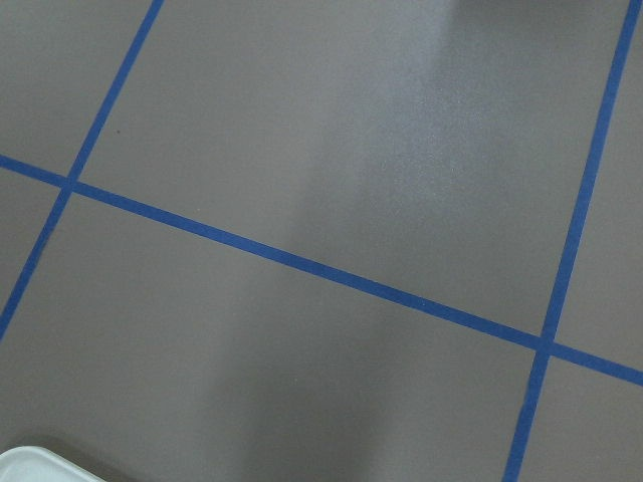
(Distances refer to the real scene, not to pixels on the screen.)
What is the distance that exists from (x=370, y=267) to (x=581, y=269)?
0.159 m

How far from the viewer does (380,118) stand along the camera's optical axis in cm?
38.6

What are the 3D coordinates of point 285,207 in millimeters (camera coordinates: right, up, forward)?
(-29, 26, 376)

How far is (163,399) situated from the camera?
35.2cm

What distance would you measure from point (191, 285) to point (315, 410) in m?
0.136

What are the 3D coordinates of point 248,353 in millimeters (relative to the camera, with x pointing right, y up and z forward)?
(-56, -88, 354)

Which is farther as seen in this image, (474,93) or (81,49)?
(81,49)

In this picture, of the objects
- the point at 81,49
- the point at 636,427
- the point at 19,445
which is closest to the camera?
the point at 636,427

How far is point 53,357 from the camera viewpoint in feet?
1.192

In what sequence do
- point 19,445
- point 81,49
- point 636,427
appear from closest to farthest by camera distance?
1. point 636,427
2. point 19,445
3. point 81,49

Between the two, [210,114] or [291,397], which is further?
[210,114]

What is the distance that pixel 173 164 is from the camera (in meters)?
0.390

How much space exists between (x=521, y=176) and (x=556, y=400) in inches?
6.70

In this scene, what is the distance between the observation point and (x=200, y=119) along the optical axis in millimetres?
397

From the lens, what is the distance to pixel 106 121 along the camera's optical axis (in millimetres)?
402

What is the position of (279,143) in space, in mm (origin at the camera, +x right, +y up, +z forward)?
(-35, 81, 388)

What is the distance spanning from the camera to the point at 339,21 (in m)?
0.407

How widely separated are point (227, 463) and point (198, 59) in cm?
33.3

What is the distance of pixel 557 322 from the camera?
0.344 m

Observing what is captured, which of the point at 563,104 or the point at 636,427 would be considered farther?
the point at 563,104

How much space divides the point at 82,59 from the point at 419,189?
321 mm

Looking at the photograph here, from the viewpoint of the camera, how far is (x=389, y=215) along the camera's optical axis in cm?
36.9

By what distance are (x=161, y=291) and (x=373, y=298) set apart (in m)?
0.168
